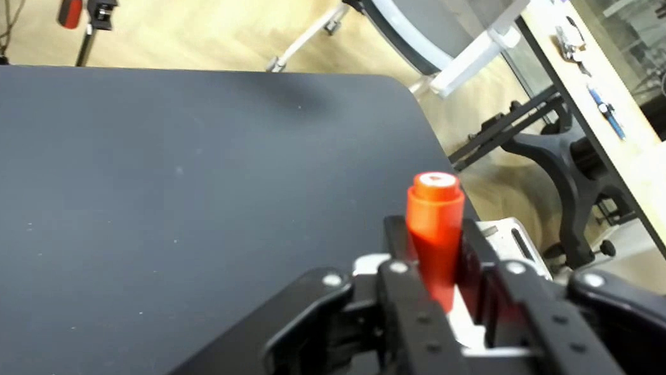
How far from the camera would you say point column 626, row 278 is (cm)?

199.3 centimetres

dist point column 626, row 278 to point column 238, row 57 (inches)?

73.6 inches

